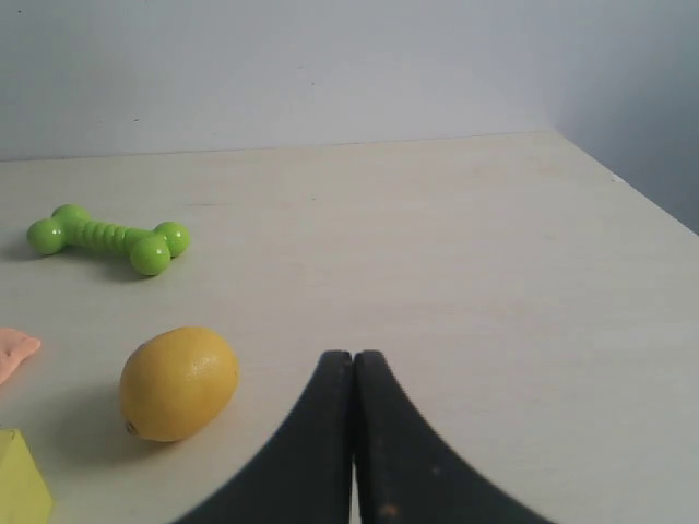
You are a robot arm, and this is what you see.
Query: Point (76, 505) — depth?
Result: Looks like 27.9 cm.
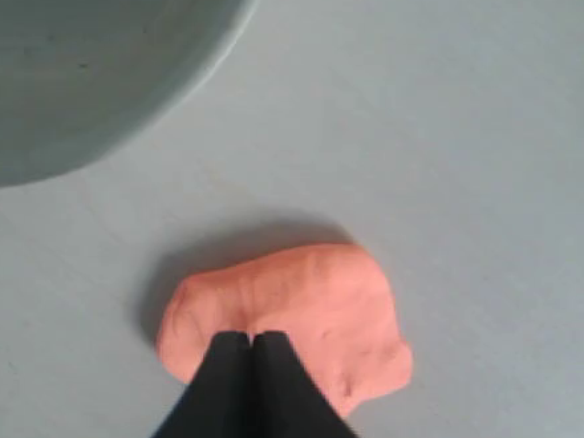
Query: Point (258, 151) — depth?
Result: Looks like 17.7 cm.
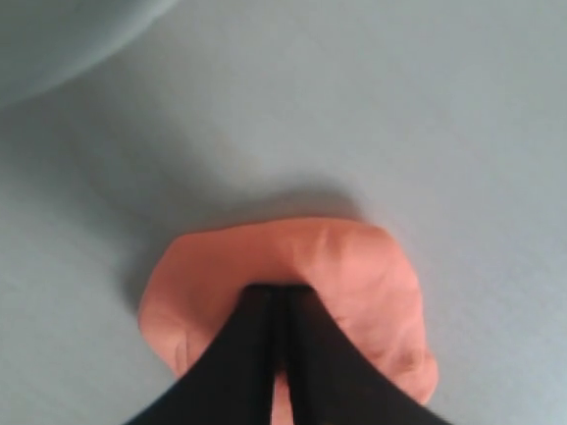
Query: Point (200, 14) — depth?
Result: Looks like 10.1 cm.
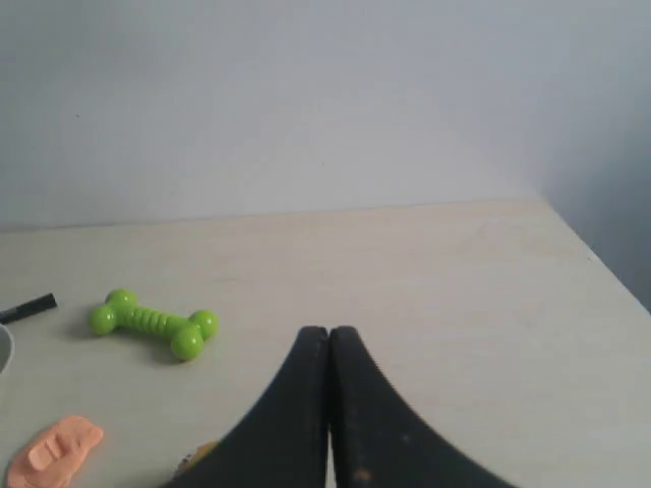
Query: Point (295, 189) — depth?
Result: Looks like 70.5 cm.
